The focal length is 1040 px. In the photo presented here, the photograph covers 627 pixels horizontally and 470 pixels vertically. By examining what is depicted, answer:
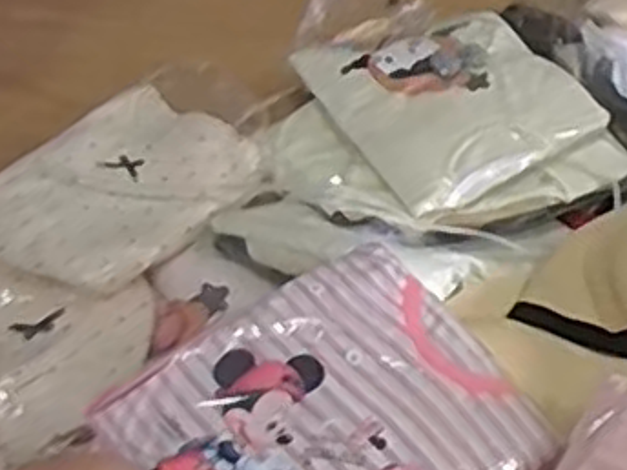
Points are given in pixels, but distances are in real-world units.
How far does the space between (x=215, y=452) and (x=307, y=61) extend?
505mm

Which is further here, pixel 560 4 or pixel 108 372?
pixel 560 4

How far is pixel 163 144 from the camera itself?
1044mm

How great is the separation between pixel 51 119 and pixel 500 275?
1.680 feet

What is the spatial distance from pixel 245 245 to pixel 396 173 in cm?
16.3

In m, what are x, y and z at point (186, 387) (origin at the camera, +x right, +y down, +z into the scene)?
(-0.090, 0.109, 0.749)

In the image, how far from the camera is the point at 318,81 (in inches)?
42.44

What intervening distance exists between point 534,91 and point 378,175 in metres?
0.181

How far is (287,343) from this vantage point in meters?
0.764

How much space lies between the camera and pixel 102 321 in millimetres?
866

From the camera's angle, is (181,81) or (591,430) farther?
(181,81)

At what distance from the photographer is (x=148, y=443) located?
72.3 centimetres

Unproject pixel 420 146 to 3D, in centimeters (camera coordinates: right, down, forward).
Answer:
(10.1, -8.4, 98.8)

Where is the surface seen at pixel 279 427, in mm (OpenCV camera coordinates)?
(-23, 134, 725)

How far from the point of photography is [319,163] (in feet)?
3.271

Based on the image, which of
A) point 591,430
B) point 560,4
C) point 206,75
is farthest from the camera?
point 560,4

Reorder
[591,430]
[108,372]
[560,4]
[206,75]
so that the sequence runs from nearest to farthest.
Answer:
[591,430] < [108,372] < [206,75] < [560,4]

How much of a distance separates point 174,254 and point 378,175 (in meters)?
0.204

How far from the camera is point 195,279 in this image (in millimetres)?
917

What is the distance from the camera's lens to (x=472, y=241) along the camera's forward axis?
0.951 meters

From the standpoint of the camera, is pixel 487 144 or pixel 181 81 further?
pixel 181 81

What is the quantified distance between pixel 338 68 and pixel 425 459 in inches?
19.10

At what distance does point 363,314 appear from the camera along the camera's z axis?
2.553 ft
